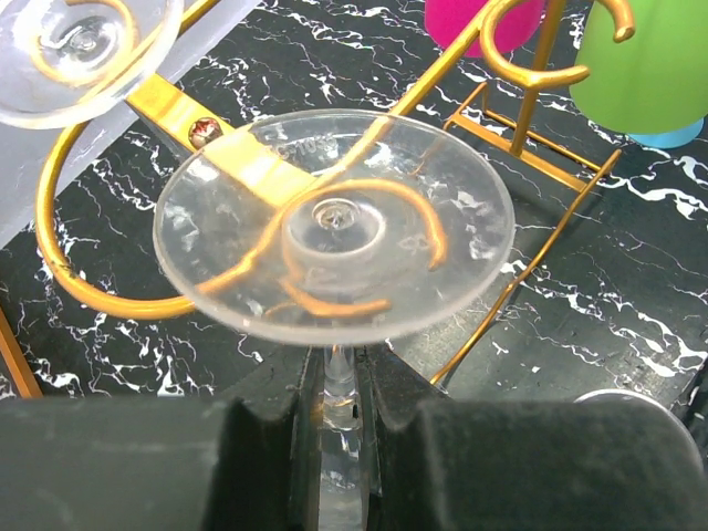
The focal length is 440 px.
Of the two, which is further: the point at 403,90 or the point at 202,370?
the point at 403,90

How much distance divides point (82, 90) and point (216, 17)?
609 millimetres

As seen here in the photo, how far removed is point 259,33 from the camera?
62.3 cm

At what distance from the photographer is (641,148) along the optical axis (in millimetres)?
434

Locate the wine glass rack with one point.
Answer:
[160, 102]

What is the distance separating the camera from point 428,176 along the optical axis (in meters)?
0.105

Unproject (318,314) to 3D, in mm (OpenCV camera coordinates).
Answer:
(-5, 9, 85)

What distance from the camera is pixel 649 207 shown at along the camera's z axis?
411mm

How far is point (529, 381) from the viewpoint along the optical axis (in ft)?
1.241

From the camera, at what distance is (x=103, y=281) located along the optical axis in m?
0.519

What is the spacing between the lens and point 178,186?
0.104 meters

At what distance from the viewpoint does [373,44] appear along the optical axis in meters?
0.566

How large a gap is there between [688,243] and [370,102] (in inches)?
14.37

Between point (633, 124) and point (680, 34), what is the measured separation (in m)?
0.054

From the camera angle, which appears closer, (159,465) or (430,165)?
(159,465)

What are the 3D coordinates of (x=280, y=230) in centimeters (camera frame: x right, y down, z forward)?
(-1.5, -0.9, 10.2)

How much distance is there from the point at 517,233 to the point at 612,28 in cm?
23.2
